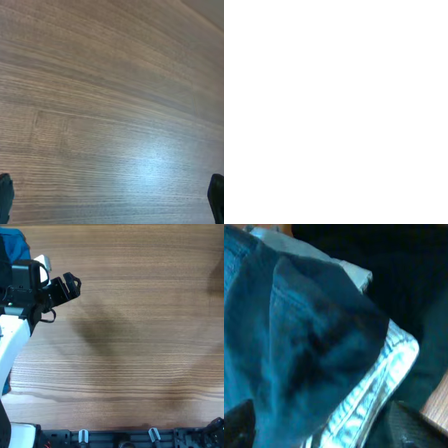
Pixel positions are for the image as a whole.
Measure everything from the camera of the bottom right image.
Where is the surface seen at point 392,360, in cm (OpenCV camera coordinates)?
(4.6, 2.0, 16.8)

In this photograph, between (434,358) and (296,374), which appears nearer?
(296,374)

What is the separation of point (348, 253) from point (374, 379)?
5.36 inches

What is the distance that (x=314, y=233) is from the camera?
0.26 meters

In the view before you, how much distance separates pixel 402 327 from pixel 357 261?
0.08m

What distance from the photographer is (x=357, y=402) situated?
176mm

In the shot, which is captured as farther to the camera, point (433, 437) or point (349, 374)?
point (349, 374)

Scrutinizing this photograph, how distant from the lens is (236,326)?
5.33 inches

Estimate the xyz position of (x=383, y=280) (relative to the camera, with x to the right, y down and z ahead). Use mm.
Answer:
(44, -52, 193)

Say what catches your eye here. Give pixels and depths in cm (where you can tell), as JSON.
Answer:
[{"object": "dark garment", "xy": [434, 305], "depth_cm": 17.1}, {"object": "brighter blue garment", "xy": [285, 342]}]

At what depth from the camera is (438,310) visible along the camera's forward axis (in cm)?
17.0

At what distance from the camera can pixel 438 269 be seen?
0.561 ft

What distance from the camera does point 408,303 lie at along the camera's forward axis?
0.18 metres

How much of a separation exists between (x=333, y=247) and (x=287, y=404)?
0.625 ft

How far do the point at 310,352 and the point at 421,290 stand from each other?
120 millimetres

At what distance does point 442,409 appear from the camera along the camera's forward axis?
17.7 centimetres

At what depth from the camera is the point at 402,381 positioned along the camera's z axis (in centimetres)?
18.9

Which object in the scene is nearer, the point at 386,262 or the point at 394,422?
the point at 394,422
